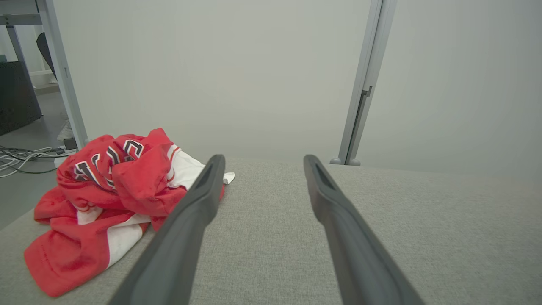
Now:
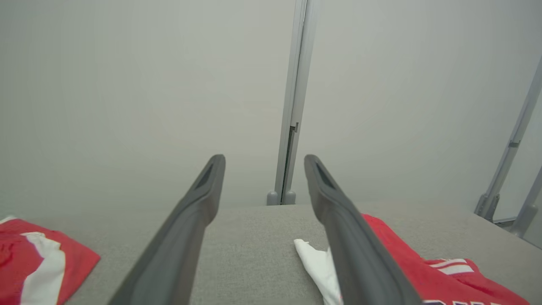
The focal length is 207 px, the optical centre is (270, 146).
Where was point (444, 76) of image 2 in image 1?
out of view
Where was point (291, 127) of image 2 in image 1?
[363, 91]
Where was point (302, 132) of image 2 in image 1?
[374, 97]
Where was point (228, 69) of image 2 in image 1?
[302, 29]
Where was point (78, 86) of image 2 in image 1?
[172, 50]
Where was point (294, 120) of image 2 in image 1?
[368, 84]
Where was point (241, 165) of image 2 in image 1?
[308, 129]
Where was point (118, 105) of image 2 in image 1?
[203, 67]
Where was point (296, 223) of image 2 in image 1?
[369, 179]
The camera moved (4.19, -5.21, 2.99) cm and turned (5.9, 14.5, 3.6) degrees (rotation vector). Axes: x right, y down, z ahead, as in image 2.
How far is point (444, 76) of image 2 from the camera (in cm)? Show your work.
In image 1: out of view, so can't triangulate
Depth by eye ≈ 73.1 cm
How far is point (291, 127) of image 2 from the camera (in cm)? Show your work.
In image 1: (363, 91)
Lens distortion: small
Corrected for the turn = (363, 91) rotated by (-5.9, -14.5, -3.6) degrees = (302, 113)
Disparity in y = 113 - 127 = -14 px
Pixels from centre = 113 - 146 = -33 px
Depth = (focal length × move down - pixels from centre × move ahead) / disparity = (207 × (-5.21) - (-33) × 2.99) / (-14) = (-1078.47 - (-98.67)) / (-14) = -979.8 / (-14) = 70.0 cm
